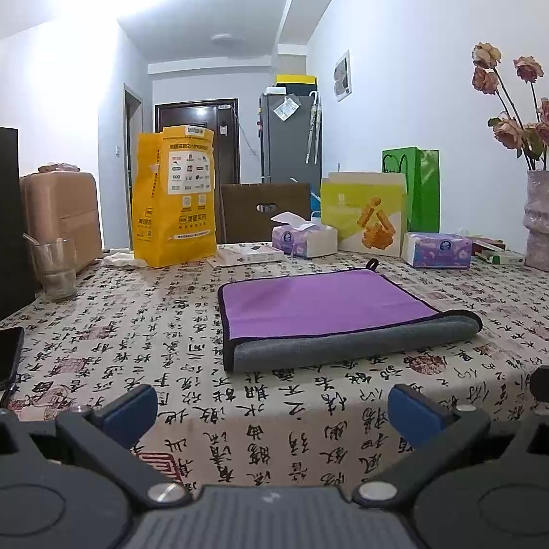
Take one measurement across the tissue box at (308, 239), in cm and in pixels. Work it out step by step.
True size ≈ 16.2 cm
Edges: (274, 228), (337, 250)
Size in the image = √((337 − 274)² + (250 − 228)²) = 67 px
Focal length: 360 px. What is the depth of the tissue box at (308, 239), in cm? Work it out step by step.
Depth = focal length × true size ÷ size in the image = 360 × 16.2 ÷ 67 = 87.0 cm
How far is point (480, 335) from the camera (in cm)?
39.2
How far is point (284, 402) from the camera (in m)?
0.29
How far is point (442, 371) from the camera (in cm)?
32.5
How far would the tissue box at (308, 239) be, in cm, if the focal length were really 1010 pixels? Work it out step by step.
Depth = focal length × true size ÷ size in the image = 1010 × 16.2 ÷ 67 = 244.2 cm
